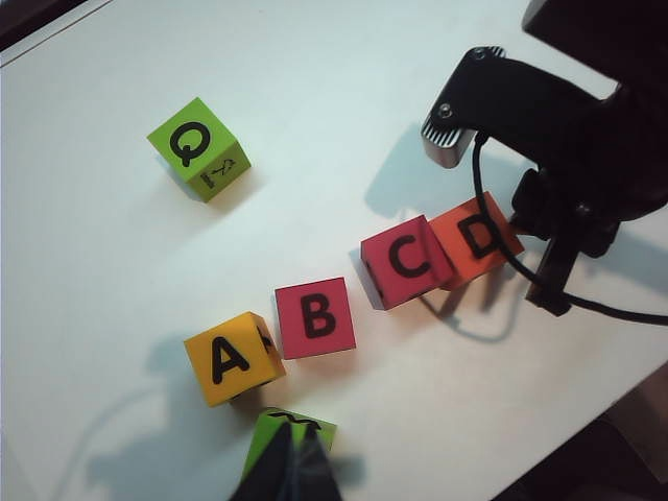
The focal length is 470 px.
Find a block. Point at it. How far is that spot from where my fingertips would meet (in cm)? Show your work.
Where the fingertips would meet: pixel (296, 441), depth ~ 9.5 cm
Block: pixel (207, 157), depth ~ 36.5 cm
Ahead = object depth - fingertip depth = 36.5 - 9.5 = 27.0 cm
Right of the fingertips ~ -9.5 cm
Down from the fingertips ~ -11.1 cm
Distance = sqrt(ahead**2 + right**2 + down**2) = sqrt(27.0**2 + (-9.5)**2 + (-11.1)**2) = 30.7 cm
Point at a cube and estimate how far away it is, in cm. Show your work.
Position in the image: (314, 310)
Edge pixels: (279, 324), (349, 312)
Apparent size = sqrt((349 - 279)**2 + (324 - 312)**2) = 71 px
Actual size ~ 5.0 cm
Distance from the camera = focal length * actual size / apparent size = 470 * 5.0 / 71 = 33.1 cm
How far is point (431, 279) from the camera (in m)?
0.34
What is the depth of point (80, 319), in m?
0.39
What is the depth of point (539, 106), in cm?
24.8
